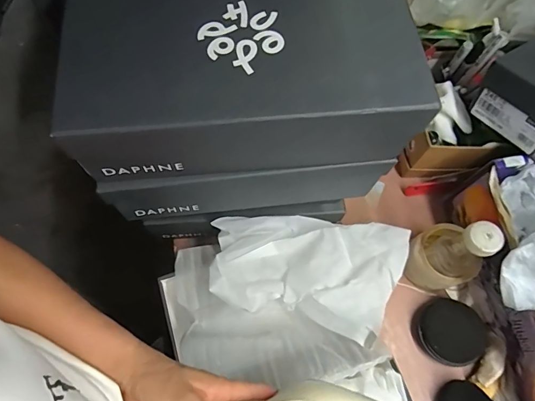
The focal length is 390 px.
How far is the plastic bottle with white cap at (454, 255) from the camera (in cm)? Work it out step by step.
Opposite edges: (408, 253), (503, 246)
Physical size ~ 13.4 cm
Size in the image = sqrt((503 - 408)**2 + (253 - 246)**2) = 95 px
Distance from the camera = focal length * physical size / size in the image = 390 * 13.4 / 95 = 55.0 cm
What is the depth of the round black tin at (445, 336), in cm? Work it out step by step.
Opposite edges: (411, 331), (488, 331)
Physical size ~ 11.6 cm
Size in the image = 488 - 411 = 77 px
Distance from the camera = focal length * physical size / size in the image = 390 * 11.6 / 77 = 58.8 cm
